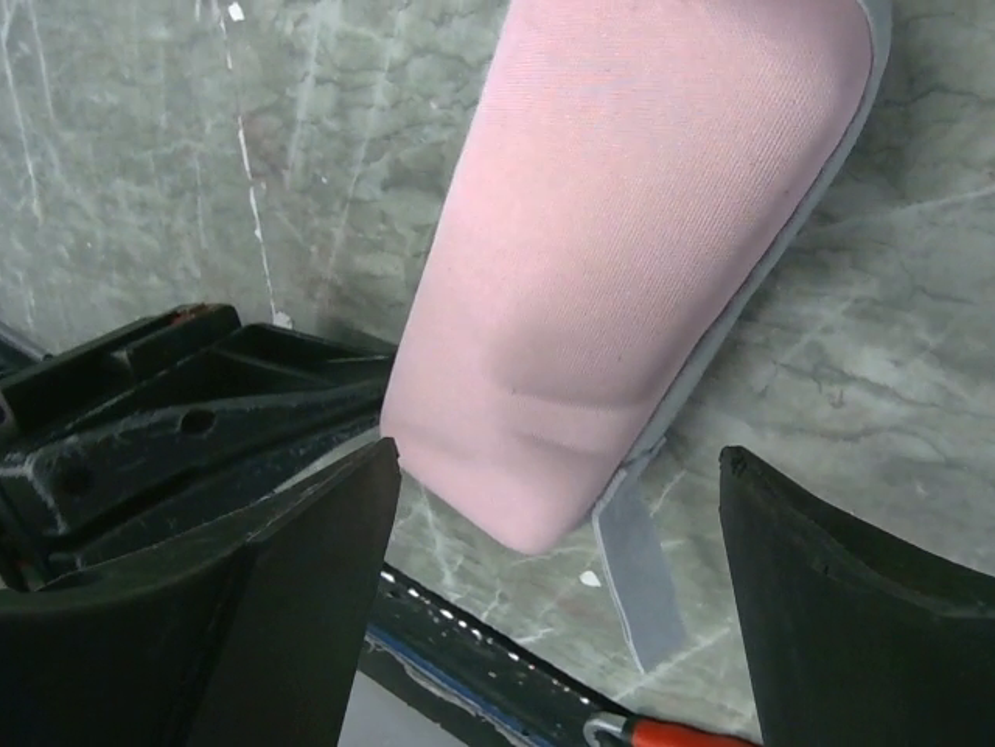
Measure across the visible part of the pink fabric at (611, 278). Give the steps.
Real size ~ 7.0 cm
Opposite edges: (441, 218), (731, 321)
Size in pixels = sqrt((731 - 441)**2 + (321 - 218)**2) = 308 px
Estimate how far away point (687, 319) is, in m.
0.140
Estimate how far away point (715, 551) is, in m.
0.232
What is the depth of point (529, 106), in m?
0.130
